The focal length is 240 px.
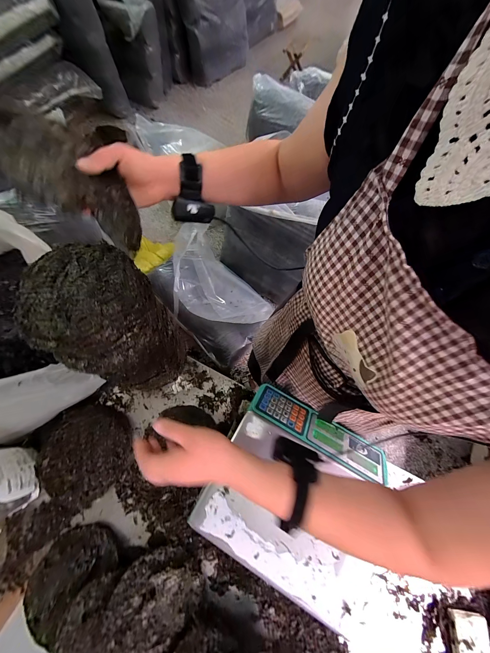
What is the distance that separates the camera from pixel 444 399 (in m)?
0.198

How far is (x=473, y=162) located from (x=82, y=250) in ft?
1.692

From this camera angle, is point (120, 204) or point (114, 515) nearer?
point (120, 204)

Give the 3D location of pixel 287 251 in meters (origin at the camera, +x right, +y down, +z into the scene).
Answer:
(0.220, -0.383, 1.225)

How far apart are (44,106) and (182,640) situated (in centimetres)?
298.5

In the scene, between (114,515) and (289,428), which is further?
(114,515)

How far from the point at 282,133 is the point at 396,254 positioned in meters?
1.084

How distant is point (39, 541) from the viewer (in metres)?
0.563

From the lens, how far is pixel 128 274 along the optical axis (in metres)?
0.411

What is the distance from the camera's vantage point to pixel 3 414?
52.3cm

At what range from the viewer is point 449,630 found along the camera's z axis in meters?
0.520

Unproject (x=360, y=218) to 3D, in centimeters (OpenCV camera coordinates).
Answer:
(10.3, -9.6, 21.3)

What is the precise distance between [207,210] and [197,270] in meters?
0.902

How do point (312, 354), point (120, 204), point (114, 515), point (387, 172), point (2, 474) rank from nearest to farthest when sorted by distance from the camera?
point (387, 172)
point (120, 204)
point (312, 354)
point (2, 474)
point (114, 515)

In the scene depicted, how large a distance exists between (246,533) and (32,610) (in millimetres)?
502

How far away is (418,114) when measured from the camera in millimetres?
161

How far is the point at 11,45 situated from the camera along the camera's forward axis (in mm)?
1605

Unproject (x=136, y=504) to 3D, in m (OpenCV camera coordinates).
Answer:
(-0.271, 0.444, 0.597)

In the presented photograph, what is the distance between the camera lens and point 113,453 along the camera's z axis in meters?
0.590

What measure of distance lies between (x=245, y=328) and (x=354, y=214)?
1.048 m

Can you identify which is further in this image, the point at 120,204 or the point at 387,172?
the point at 120,204

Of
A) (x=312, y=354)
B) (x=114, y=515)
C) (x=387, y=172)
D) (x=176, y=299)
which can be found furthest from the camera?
(x=176, y=299)

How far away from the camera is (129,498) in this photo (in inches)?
23.63
